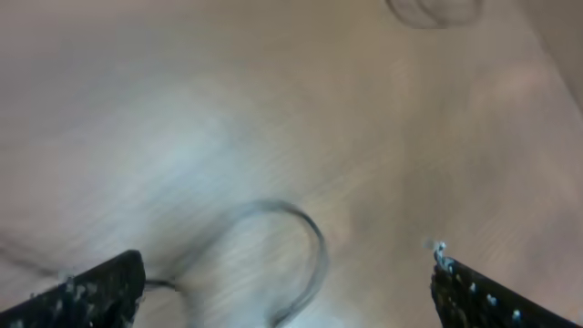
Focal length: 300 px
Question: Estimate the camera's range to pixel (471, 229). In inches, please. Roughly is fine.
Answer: It's roughly 17 inches from the lens.

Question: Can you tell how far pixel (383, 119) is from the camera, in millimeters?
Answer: Around 436 millimeters.

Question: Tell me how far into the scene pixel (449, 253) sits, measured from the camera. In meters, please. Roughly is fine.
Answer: Its depth is about 0.42 meters.

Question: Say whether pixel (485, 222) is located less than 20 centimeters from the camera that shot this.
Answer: no

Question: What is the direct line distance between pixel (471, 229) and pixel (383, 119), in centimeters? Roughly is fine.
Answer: 21 centimeters

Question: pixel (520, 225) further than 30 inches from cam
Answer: no

